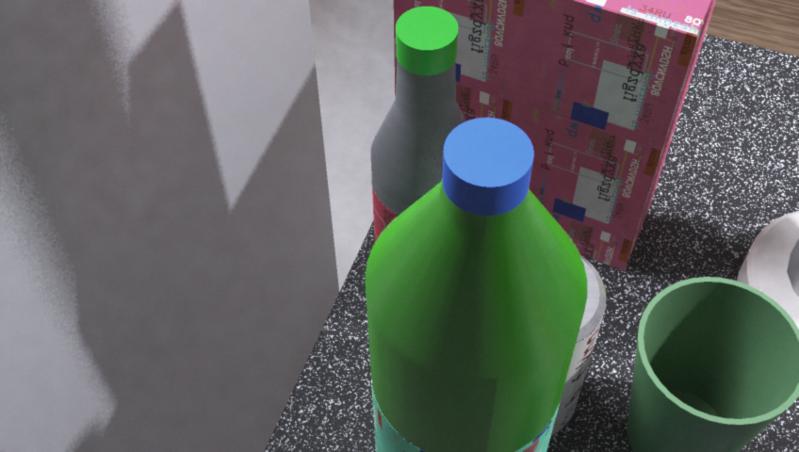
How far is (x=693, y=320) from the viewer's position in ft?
1.879

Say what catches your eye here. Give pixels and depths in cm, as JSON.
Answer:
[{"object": "cup", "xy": [710, 367], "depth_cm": 59.8}]

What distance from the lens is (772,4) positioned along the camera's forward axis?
1.163 meters

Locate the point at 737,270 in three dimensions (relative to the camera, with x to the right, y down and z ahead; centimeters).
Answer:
(22.6, 3.0, 68.0)

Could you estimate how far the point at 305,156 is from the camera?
3.545 feet

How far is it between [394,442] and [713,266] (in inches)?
12.45

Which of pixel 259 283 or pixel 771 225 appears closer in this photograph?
pixel 771 225

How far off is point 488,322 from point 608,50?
230mm

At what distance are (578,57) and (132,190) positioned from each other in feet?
1.132

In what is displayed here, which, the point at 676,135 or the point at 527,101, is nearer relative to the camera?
the point at 527,101

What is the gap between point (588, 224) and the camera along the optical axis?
25.93 inches

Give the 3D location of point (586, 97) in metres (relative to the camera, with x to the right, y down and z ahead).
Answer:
(0.105, -0.073, 0.572)

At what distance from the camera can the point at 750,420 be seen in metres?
0.500

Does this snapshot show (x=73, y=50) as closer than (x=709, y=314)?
No

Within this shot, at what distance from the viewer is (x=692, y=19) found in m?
0.513

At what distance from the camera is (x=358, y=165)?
1552 millimetres

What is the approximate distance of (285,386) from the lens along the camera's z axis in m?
1.254

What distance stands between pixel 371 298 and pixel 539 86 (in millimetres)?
236
